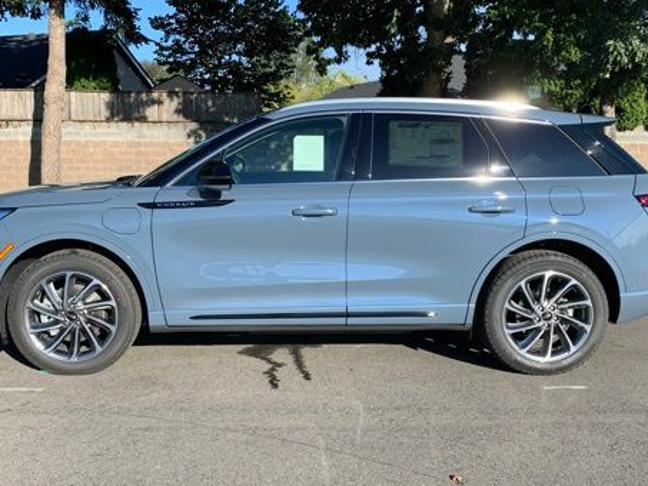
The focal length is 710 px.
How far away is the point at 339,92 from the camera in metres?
39.3

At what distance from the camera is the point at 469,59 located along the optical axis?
1572 cm

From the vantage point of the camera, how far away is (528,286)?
477 cm

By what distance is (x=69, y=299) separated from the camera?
15.0ft

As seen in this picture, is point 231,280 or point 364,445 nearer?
point 364,445

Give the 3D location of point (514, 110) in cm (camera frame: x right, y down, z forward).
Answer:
(129, -90, 489)

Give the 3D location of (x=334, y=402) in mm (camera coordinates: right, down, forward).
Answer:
(57, 946, 4221)

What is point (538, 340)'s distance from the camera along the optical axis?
15.9ft

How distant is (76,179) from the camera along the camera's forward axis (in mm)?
17835

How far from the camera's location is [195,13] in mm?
30387

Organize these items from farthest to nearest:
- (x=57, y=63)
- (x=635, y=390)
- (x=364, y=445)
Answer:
(x=57, y=63) > (x=635, y=390) > (x=364, y=445)

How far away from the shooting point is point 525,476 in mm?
3361

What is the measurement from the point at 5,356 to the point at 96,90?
14625 mm

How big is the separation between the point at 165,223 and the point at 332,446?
1802 millimetres

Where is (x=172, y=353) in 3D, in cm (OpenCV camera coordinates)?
(-110, 80, 507)

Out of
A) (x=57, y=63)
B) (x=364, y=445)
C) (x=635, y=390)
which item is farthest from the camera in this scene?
(x=57, y=63)

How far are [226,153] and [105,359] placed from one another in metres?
1.57

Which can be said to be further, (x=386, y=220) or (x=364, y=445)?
(x=386, y=220)

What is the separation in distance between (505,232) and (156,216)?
2259 millimetres

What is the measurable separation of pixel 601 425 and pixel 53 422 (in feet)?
9.90

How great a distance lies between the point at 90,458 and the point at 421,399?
6.36 feet

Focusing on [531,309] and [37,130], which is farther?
[37,130]

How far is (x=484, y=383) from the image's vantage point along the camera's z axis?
15.1ft
